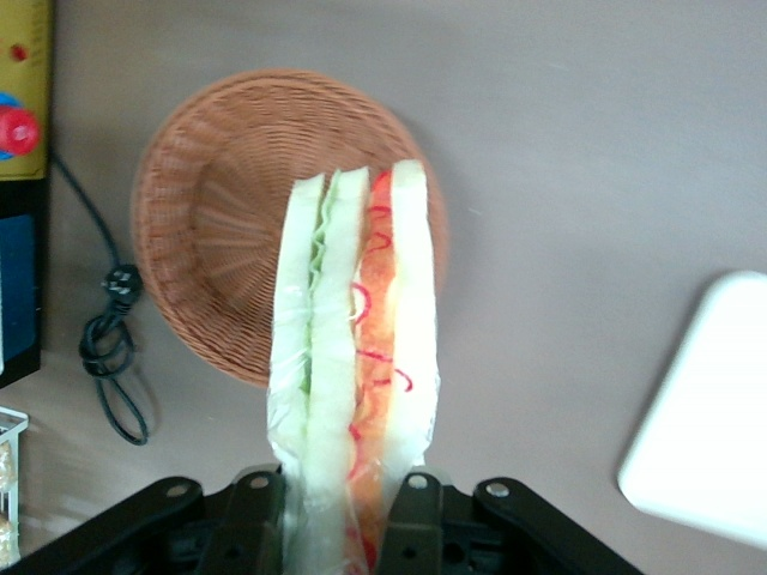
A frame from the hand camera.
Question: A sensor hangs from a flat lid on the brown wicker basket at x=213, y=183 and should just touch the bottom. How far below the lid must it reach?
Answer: 48 millimetres

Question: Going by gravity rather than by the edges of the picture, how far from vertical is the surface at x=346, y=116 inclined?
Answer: 30°

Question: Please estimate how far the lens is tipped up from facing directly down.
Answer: 17°

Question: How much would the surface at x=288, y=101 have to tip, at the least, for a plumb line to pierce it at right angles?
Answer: 60°

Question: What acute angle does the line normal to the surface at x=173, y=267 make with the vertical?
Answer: 55°

